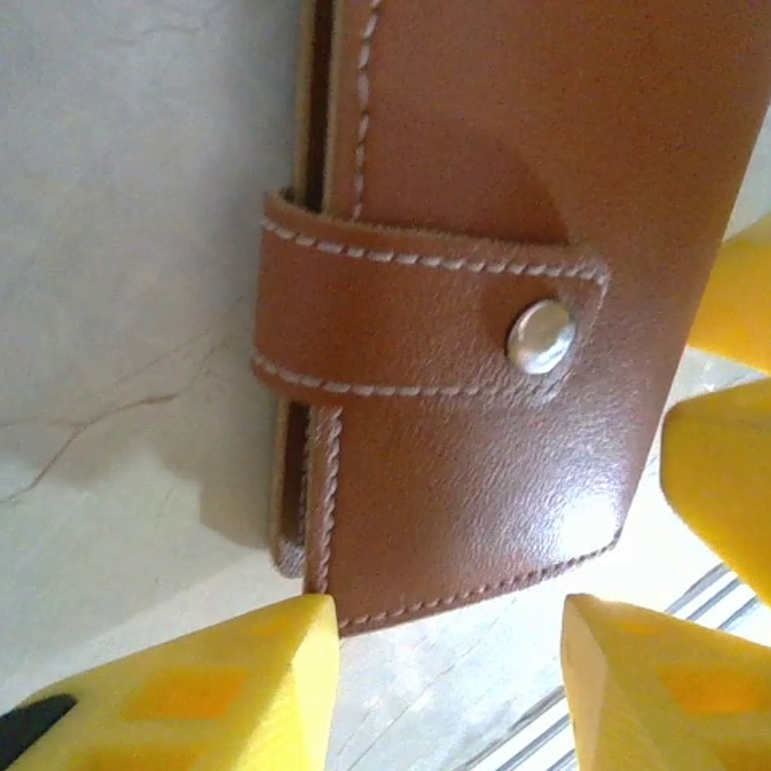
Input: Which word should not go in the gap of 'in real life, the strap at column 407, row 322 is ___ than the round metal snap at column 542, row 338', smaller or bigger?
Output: smaller
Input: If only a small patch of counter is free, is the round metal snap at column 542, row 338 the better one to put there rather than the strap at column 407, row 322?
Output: yes
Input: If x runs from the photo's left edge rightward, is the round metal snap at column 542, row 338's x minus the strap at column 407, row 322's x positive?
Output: yes
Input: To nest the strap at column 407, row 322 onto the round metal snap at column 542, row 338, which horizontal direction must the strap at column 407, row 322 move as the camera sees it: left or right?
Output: right
